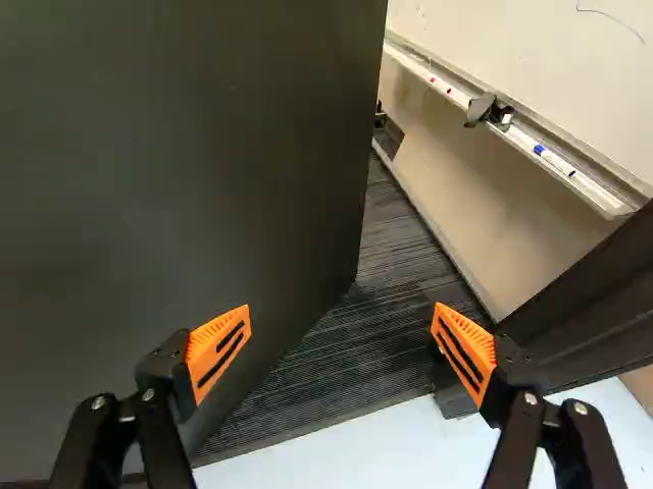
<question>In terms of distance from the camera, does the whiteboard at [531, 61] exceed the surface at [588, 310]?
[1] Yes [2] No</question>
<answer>[1] Yes</answer>
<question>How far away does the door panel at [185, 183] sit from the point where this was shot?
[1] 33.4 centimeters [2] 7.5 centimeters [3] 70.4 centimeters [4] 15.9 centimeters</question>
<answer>[1] 33.4 centimeters</answer>
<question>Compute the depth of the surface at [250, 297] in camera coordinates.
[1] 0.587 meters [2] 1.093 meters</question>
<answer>[1] 0.587 meters</answer>
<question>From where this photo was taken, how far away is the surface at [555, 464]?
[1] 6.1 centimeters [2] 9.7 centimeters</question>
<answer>[2] 9.7 centimeters</answer>
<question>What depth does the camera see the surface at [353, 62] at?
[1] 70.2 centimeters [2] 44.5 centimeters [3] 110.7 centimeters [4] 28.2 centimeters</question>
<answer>[2] 44.5 centimeters</answer>
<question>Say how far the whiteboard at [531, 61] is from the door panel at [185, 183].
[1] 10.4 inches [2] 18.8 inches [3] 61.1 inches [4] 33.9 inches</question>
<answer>[4] 33.9 inches</answer>
